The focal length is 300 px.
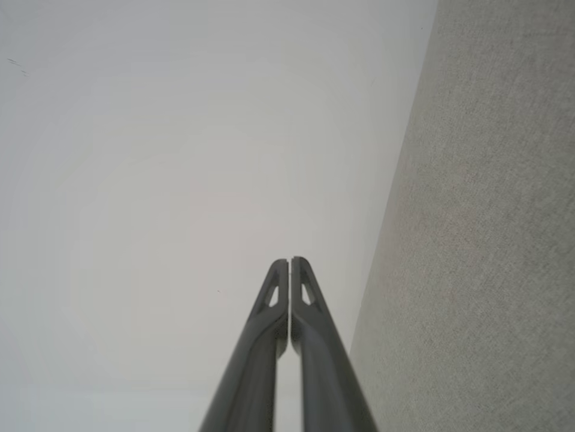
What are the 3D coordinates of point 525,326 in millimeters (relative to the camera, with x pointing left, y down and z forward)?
(-136, 63, 168)

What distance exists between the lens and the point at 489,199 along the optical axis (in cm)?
20.1

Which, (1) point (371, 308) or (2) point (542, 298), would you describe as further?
(1) point (371, 308)

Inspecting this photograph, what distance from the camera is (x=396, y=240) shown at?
36.8 cm

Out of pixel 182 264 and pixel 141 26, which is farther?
pixel 182 264

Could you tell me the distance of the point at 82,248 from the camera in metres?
0.622

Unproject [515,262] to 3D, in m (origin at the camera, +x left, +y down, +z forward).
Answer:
(-0.136, 0.028, 0.177)

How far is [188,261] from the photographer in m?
0.677

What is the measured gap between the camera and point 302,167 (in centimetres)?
59.5

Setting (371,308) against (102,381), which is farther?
(102,381)

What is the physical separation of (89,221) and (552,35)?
0.721 m

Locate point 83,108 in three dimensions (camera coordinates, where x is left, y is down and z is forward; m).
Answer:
(0.350, -0.185, 0.498)

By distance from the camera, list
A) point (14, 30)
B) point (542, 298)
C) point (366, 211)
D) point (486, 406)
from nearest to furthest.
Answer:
point (542, 298) → point (486, 406) → point (14, 30) → point (366, 211)

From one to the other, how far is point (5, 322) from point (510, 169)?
1002 mm

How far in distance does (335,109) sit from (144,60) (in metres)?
0.332

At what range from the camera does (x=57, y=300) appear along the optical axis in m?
0.672

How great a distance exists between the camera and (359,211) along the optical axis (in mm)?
650

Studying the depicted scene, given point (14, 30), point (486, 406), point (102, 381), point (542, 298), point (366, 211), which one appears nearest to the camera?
point (542, 298)

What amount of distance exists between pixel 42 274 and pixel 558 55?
859 millimetres

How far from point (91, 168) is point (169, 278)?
0.290 metres

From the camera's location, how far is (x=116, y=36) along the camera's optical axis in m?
0.451

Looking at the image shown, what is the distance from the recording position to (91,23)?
0.440 metres

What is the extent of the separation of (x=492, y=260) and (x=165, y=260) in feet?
2.083
